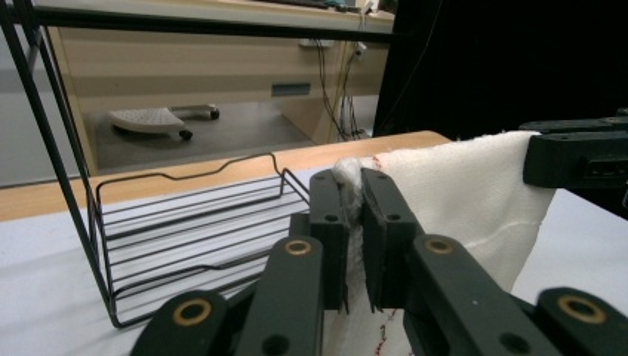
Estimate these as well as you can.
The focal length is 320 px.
The spot at pixel x=242, y=270 is at a depth of 0.304 metres.
Straight-line distance, the spot at pixel x=219, y=51 to the spot at pixel x=376, y=14: 0.900 metres.
The distance from the camera to the spot at pixel x=22, y=147 is 1.114 metres.
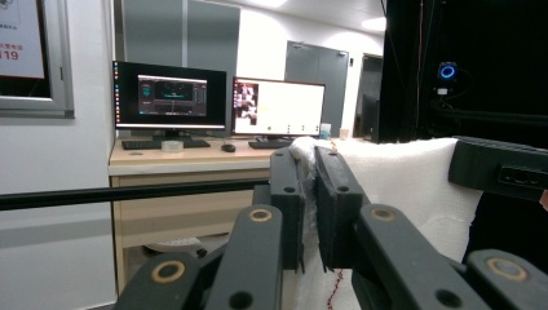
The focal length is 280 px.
The spot at pixel x=318, y=32 is at a depth of 4.847 metres.
Straight-line distance, the spot at pixel x=124, y=87 to the spot at pixel x=264, y=230: 1.632 metres.
The distance from the camera to the spot at pixel x=217, y=127 is 1.715 metres.
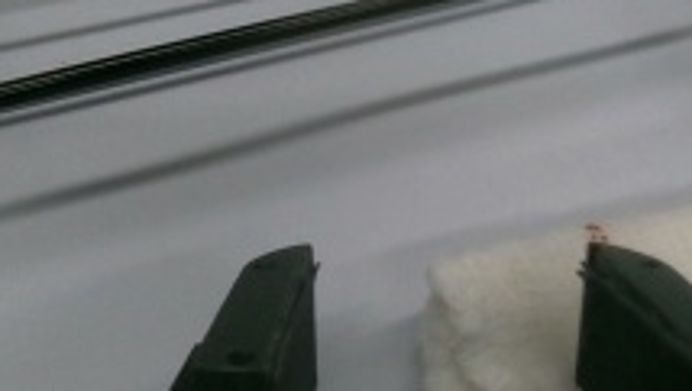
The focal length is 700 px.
The spot at pixel x=11, y=185 is at a depth of 0.125 metres.
Straight-line distance, the spot at pixel x=127, y=302 to the spot at pixel x=30, y=82: 0.049 metres.
The distance from the camera to the spot at pixel x=127, y=302 is 0.116 metres.
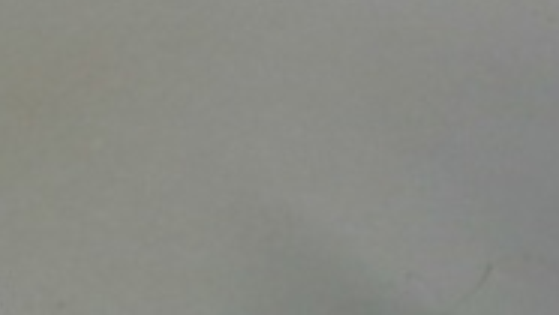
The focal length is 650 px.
The spot at pixel x=506, y=301 is at a depth of 0.150 metres.
Straight-line distance, the spot at pixel x=329, y=208 to the spot at pixel x=503, y=100: 0.059 metres.
The distance from the camera to the spot at pixel x=7, y=304 is 0.178 metres.
